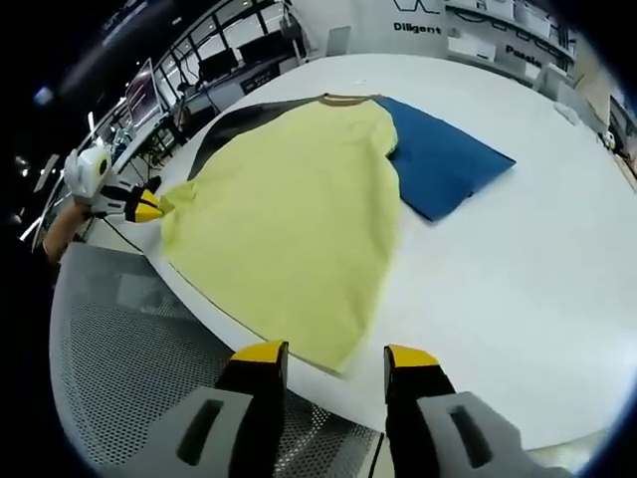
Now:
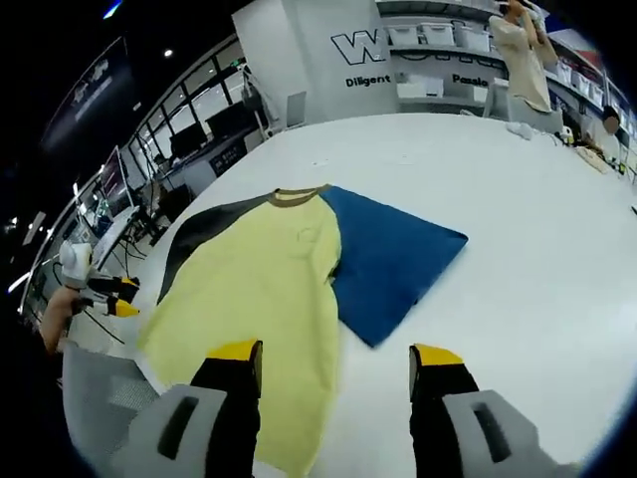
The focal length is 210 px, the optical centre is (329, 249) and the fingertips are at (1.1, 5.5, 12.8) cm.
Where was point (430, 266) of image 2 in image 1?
[483, 171]
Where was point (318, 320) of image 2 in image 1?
[377, 189]
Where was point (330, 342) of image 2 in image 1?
[390, 208]
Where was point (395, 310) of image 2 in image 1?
[451, 196]
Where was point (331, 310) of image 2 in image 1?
[391, 181]
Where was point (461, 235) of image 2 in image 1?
[509, 159]
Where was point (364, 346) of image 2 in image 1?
[423, 220]
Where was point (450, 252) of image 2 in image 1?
[500, 166]
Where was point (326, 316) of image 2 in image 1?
[386, 185]
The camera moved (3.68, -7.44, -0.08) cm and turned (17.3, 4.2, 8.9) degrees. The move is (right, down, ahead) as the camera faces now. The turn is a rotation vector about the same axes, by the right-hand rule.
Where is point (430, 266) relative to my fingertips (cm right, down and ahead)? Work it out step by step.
In image 1: (483, 171)
Lens distortion: too large to triangulate
Depth ≈ 21.9 cm
Right of the camera ≈ 11.4 cm
Down from the camera ≈ 2.0 cm
Offset = (right, down, depth) − fingertips = (11.4, 2.0, 21.9) − (1.1, 5.5, 12.8) = (10.3, -3.5, 9.1) cm
Is that point where the fingertips would close? no
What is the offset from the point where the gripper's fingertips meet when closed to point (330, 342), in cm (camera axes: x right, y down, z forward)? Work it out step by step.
In image 1: (390, 208)
Lens distortion: too large to triangulate
Depth ≈ 18.8 cm
Right of the camera ≈ 0.1 cm
Down from the camera ≈ 8.9 cm
Offset = (right, down, depth) − fingertips = (0.1, 8.9, 18.8) − (1.1, 5.5, 12.8) = (-1.0, 3.4, 6.0) cm
Is that point where the fingertips would close? no
